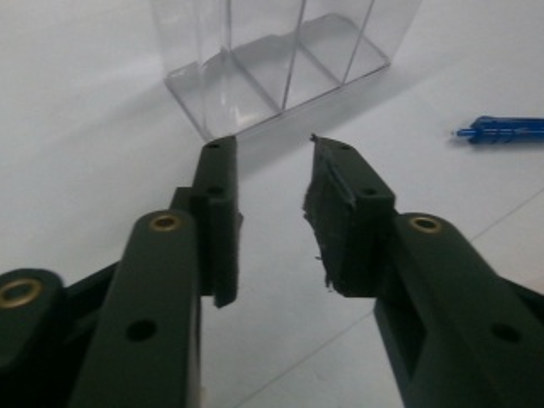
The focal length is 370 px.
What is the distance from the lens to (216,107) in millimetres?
178

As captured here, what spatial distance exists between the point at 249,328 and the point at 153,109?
0.402 feet

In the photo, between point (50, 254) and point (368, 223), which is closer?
point (368, 223)

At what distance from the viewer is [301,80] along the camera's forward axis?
19.8cm

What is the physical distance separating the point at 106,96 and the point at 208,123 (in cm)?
6.0

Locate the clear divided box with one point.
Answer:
[281,58]

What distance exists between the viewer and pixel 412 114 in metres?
0.21

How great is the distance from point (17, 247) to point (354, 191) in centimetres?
14.1

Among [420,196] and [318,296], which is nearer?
[318,296]

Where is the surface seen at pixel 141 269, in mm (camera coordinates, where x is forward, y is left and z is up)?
(65, 24, -12)

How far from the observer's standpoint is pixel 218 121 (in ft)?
0.60

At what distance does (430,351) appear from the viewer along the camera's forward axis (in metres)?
0.06

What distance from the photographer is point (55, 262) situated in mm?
146

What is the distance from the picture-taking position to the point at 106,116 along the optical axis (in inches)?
7.34

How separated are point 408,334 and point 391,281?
0.45 inches

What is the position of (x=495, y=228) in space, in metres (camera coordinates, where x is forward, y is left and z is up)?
(0.176, -0.103, -0.011)

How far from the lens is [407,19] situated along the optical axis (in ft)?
0.72

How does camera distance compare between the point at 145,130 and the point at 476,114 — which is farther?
the point at 476,114
